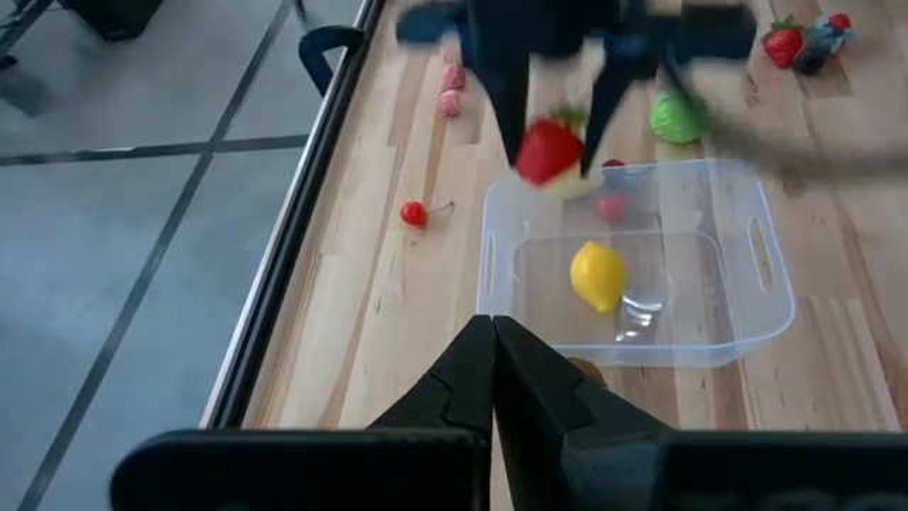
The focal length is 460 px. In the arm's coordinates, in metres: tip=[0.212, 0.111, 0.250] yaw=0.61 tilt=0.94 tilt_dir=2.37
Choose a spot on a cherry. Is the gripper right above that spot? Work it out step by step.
Cherry: at (413, 213)
Going straight down, the gripper lands at: (569, 477)
Offset right in the picture ~ -0.118 m
Offset up in the picture ~ 0.239 m
Picture right, in the arm's axes = (cos(yaw), sin(yaw)) = (cos(0.61), sin(0.61)) = (0.820, 0.573)
Picture up, in the arm's axes = (-sin(yaw), cos(yaw)) = (-0.573, 0.820)
Move = offset right * picture right + offset up * picture up = -0.118 * (0.820, 0.573) + 0.239 * (-0.573, 0.820) = (-0.234, 0.128) m
Goal = tip + move = (0.212, 0.111) + (-0.234, 0.128) = (-0.022, 0.239) m
Length of the move = sqrt((-0.234)**2 + 0.128**2) = 0.267 m
Lined up (within 0.02 m)? 0.267 >= 0.02, so no
